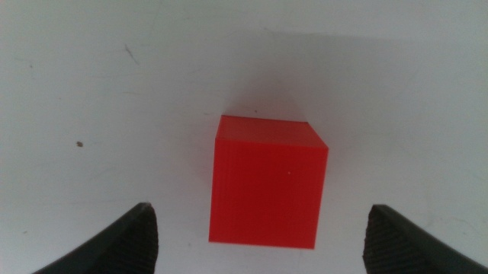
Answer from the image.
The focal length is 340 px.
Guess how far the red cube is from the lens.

14.7 centimeters

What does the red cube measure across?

4.8 centimeters

